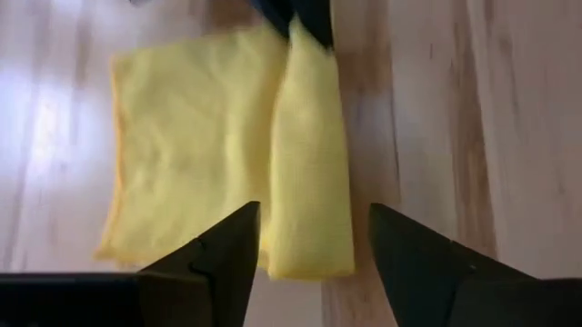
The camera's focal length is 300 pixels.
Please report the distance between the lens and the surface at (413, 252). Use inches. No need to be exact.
3 in.
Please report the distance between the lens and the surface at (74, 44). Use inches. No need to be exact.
9 in.
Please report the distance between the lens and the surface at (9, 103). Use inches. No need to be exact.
9 in.
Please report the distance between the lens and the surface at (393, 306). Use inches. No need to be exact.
3 in.
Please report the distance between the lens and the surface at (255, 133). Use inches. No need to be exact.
7 in.
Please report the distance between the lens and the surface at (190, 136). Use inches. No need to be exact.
8 in.
